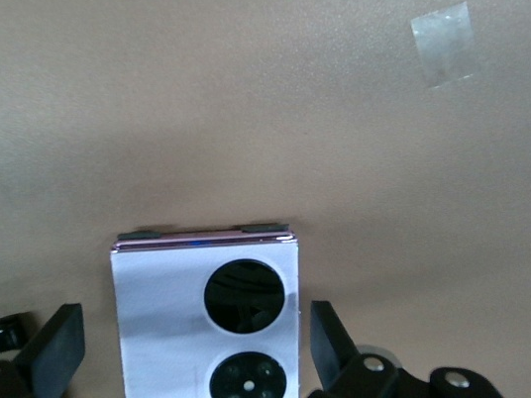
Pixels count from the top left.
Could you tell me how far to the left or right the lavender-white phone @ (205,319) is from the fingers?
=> 3 mm to the right
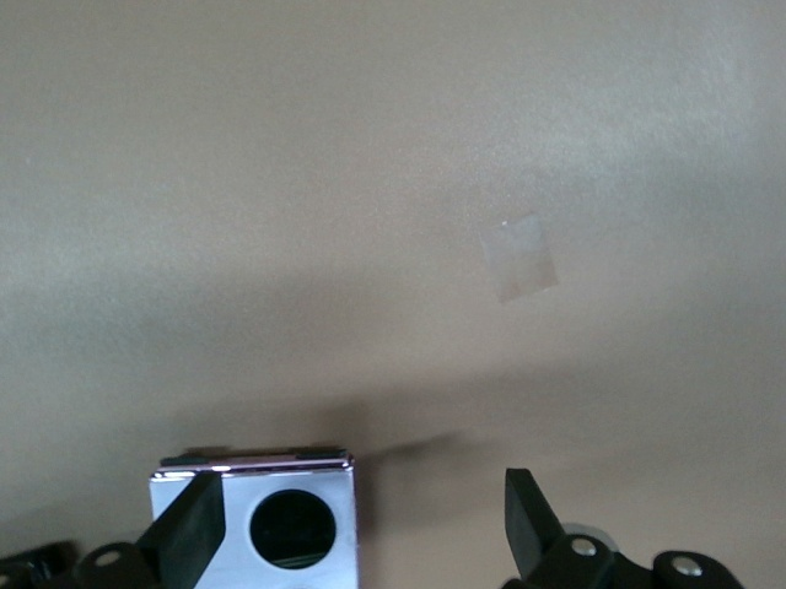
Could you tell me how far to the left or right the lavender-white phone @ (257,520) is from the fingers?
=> 41 mm to the left
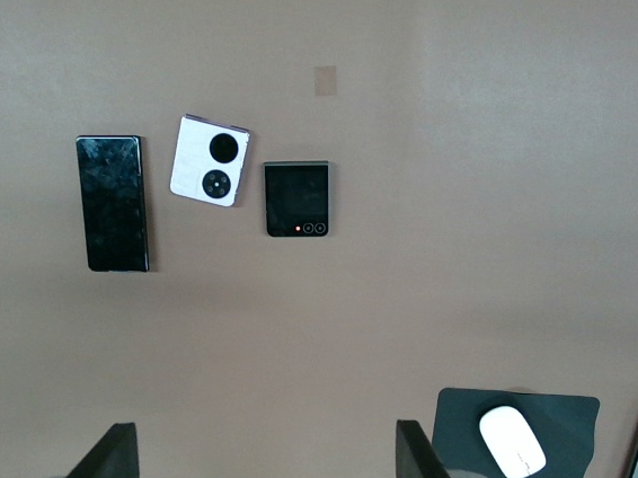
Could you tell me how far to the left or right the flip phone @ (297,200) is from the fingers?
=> 10 mm to the right
